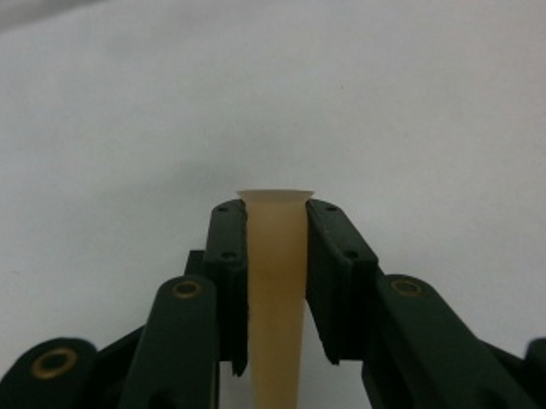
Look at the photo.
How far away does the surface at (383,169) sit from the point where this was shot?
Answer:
13.8 centimetres or so.
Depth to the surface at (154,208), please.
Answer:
Estimated at 12.7 centimetres.
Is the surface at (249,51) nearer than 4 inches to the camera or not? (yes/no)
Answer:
No
